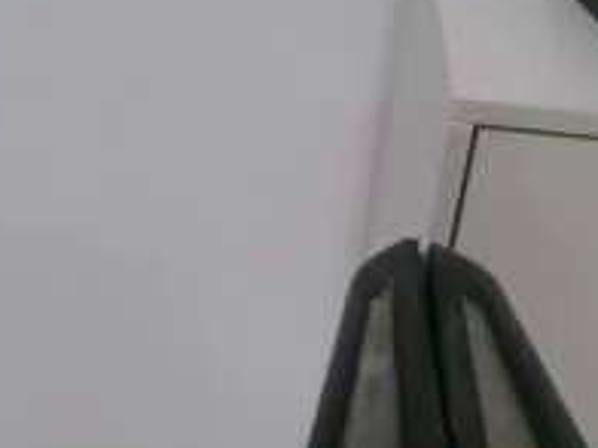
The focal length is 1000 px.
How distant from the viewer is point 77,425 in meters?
0.680

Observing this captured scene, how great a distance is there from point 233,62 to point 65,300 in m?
0.193

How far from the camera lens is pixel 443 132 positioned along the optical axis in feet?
0.984

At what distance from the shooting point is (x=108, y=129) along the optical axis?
22.05 inches

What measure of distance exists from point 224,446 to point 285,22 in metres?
0.310

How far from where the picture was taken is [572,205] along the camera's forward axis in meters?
0.309

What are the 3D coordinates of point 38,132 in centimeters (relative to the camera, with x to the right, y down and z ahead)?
(-14.5, -5.0, 56.3)

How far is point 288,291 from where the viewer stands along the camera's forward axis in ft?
2.011

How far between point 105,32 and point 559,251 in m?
0.302

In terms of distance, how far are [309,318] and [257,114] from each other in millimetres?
142

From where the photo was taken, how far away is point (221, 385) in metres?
0.657

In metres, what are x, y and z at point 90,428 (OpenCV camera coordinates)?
(-0.145, 0.141, 0.682)

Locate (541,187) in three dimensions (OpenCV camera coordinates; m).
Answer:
(0.074, -0.011, 0.305)

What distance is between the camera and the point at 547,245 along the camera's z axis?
31.8 cm

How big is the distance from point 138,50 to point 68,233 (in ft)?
0.412

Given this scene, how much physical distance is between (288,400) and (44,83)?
25.9 centimetres

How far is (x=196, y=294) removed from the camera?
0.617 m

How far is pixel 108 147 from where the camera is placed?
56.6 centimetres
